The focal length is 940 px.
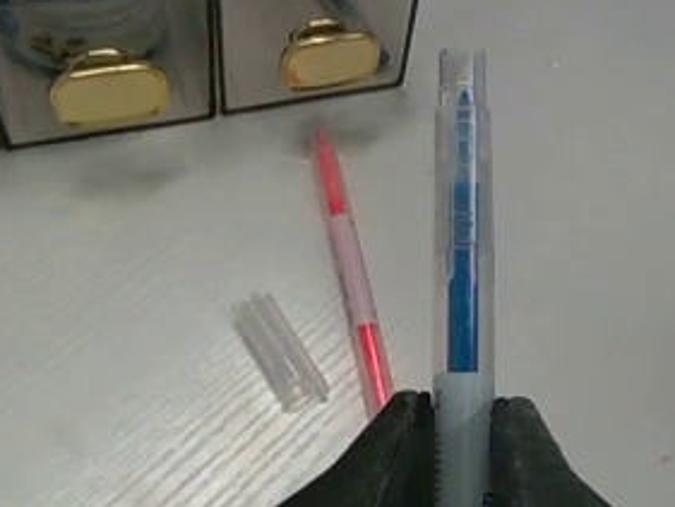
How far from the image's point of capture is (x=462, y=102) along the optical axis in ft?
0.53

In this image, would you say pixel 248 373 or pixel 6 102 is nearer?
pixel 248 373

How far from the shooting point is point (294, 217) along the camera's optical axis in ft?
1.21

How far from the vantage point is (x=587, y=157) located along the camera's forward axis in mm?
398

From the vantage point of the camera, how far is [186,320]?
13.37 inches

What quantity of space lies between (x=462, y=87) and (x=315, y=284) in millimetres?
195

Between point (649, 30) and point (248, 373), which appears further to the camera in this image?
point (649, 30)

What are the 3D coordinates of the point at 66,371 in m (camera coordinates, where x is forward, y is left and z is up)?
(0.326, 0.088, -0.039)

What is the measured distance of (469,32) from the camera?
43.6cm

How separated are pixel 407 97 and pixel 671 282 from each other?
13.7cm

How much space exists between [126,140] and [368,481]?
0.30 m

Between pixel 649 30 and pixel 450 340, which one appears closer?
pixel 450 340

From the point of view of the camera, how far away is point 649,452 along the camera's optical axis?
1.048ft

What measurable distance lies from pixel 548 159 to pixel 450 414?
0.27 metres

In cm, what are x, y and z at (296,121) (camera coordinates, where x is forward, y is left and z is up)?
(39.7, 1.5, 5.4)

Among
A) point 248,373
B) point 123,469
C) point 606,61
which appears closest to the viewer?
point 123,469

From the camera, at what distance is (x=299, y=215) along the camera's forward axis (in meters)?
0.37

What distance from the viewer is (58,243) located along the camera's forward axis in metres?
0.35

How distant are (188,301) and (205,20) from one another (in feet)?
0.33

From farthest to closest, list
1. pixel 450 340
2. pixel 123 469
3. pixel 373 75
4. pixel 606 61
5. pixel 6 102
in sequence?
pixel 606 61 > pixel 373 75 > pixel 6 102 > pixel 123 469 > pixel 450 340

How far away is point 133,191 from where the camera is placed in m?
0.37

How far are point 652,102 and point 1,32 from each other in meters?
0.27

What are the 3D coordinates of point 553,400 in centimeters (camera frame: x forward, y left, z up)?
(33.0, -7.8, -5.3)
